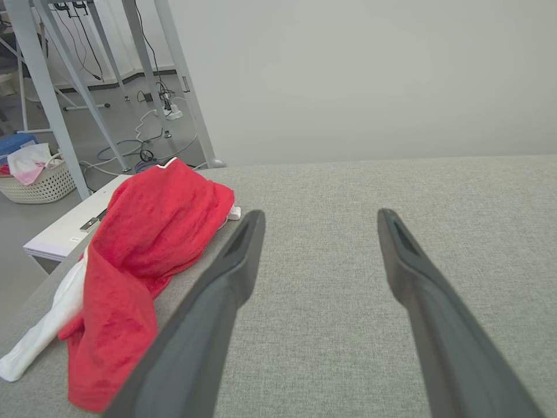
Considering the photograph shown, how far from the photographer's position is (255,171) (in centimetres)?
46.8

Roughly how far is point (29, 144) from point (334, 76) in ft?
4.70

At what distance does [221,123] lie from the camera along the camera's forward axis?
701mm

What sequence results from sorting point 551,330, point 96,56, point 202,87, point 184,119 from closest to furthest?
point 551,330
point 202,87
point 184,119
point 96,56

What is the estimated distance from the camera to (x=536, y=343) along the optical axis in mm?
189

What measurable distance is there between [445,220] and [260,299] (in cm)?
21.5

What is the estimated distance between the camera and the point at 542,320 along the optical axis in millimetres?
199

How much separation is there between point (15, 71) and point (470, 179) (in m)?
2.78

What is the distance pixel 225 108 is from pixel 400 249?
2.164ft

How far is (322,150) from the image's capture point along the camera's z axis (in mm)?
697

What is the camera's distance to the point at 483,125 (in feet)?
1.93

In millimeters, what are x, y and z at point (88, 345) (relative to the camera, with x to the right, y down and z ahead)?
(-143, 103, 226)

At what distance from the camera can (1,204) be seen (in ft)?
4.24

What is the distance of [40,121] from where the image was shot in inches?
80.01

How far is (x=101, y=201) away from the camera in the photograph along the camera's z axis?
82.6cm

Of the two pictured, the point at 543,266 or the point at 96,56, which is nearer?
the point at 543,266

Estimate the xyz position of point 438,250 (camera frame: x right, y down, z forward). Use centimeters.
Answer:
(15.9, 4.2, 26.7)

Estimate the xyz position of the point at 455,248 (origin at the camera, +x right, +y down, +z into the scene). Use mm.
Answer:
(176, 40, 264)

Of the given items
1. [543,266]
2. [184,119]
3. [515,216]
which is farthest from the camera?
[184,119]

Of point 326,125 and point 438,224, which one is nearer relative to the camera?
point 438,224

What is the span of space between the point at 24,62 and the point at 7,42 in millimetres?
186

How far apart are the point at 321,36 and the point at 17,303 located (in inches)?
40.94

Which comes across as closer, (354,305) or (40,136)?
(354,305)
